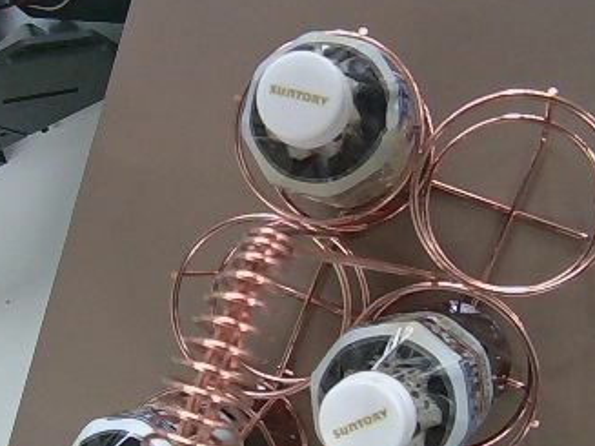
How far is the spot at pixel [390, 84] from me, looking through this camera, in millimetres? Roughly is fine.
320

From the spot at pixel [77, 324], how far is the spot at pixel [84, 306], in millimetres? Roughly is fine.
13

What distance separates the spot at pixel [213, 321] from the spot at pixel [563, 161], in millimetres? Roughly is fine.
257

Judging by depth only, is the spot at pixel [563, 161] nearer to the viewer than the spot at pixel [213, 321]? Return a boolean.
False

